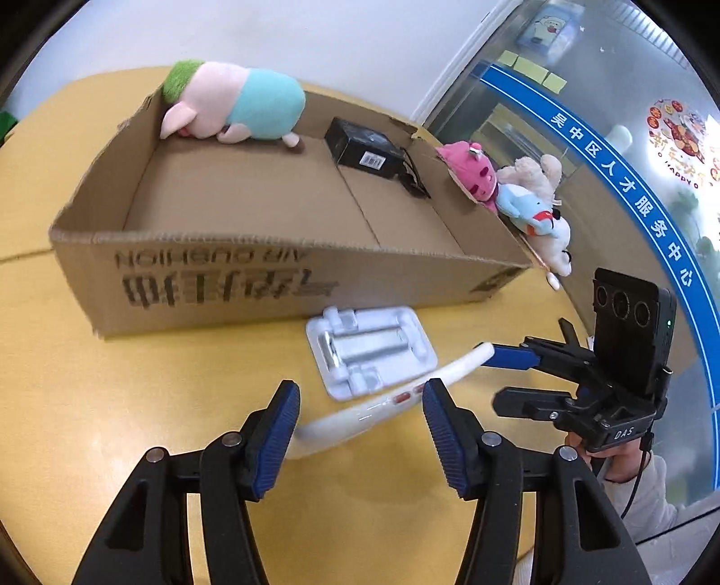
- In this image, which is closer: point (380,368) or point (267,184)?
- point (380,368)
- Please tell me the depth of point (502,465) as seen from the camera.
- roughly 61 mm
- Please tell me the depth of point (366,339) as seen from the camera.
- roughly 196 mm
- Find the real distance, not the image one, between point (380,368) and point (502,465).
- roughly 141 mm
